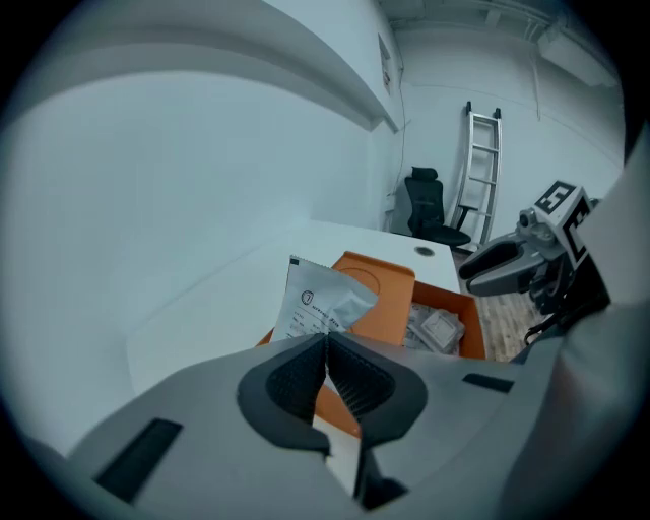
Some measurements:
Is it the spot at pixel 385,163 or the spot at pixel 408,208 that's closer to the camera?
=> the spot at pixel 385,163
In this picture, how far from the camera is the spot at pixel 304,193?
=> 0.655 m
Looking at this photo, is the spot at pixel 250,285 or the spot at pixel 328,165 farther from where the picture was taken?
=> the spot at pixel 328,165
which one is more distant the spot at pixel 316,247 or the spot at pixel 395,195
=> the spot at pixel 395,195
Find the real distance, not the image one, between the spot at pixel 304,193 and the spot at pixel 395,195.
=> 1.713 m
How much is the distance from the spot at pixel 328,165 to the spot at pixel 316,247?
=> 0.536 m
